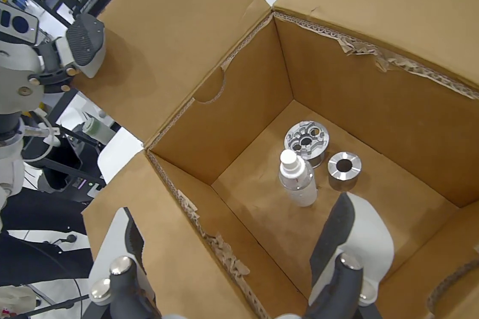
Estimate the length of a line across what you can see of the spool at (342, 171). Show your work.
Actual span ≈ 3.9 cm
Opposite edges: (328, 171), (360, 171)
Apparent span = 360 − 328 = 32 px
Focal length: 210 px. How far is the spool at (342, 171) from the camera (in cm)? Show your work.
Distance from the camera = focal length × actual span / apparent span = 210 × 3.9 / 32 = 25.6 cm
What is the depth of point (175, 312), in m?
0.18
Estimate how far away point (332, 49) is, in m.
0.22
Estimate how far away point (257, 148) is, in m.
0.38
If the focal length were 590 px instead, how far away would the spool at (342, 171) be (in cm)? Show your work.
Distance from the camera = focal length × actual span / apparent span = 590 × 3.9 / 32 = 71.9 cm
